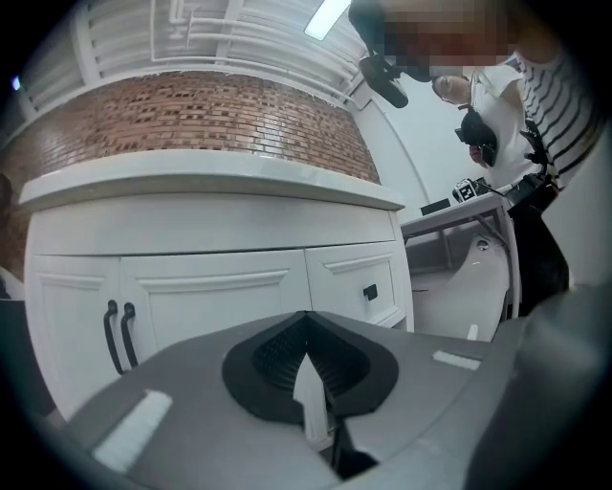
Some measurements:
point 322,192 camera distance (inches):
9.6
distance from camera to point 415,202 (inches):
41.8
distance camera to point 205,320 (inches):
6.1
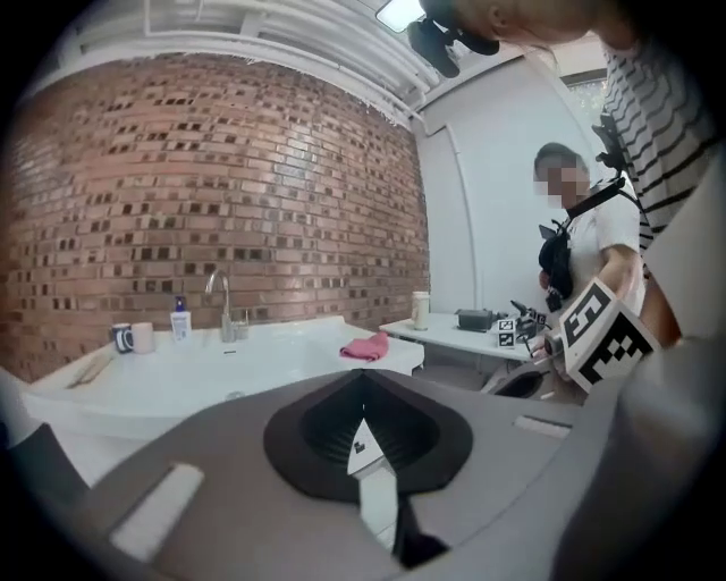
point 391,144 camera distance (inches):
46.0
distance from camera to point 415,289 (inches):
50.9
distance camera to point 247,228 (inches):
24.3
